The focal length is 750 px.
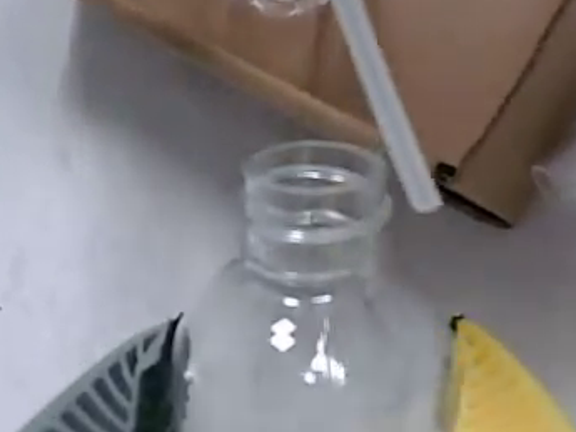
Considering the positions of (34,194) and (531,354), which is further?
(34,194)

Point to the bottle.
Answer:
[313,401]

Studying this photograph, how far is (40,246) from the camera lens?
23.6 centimetres

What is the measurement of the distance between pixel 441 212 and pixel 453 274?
1.4cm

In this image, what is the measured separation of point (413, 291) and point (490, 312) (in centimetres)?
1.8

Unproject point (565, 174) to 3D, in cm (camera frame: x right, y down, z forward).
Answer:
(5.3, -0.8, 14.5)

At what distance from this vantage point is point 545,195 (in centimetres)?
15.6

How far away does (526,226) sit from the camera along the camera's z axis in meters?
0.160

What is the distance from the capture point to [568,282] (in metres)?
0.154

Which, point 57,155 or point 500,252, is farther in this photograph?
point 57,155

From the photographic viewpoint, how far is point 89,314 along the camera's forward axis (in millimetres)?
221

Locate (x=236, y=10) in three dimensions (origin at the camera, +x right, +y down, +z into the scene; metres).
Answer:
(-0.014, -0.057, 0.211)

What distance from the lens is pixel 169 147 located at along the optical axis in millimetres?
214

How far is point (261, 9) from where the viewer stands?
0.207m

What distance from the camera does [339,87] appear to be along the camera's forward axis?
19.0 cm

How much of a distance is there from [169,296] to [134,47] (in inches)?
3.03
